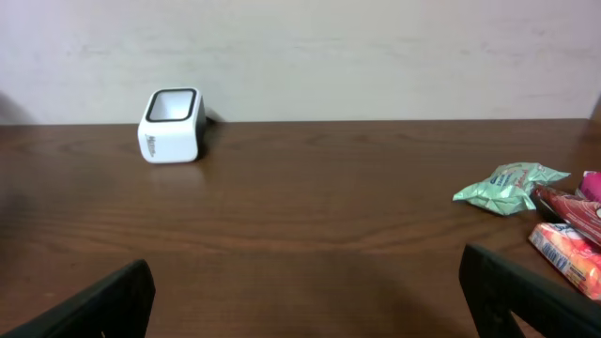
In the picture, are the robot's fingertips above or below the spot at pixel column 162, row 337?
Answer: In the picture, the robot's fingertips are above the spot at pixel column 162, row 337.
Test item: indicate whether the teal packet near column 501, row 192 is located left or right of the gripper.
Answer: My answer: right.
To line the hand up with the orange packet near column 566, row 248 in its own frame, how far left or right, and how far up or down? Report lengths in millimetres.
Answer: To center the orange packet near column 566, row 248 on the tool axis, the gripper moves 253 mm right and 116 mm down.
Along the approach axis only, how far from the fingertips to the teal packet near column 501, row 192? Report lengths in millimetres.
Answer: About 232 mm along the axis.
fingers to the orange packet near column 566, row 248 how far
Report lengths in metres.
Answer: The fingertips are 0.320 m from the orange packet near column 566, row 248.
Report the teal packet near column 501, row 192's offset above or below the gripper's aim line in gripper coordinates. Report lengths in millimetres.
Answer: The up/down move of the end effector in its own frame that lines it up with the teal packet near column 501, row 192 is 99 mm down.
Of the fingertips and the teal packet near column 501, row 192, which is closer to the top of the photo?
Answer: The teal packet near column 501, row 192 is closer to the top edge than the fingertips.
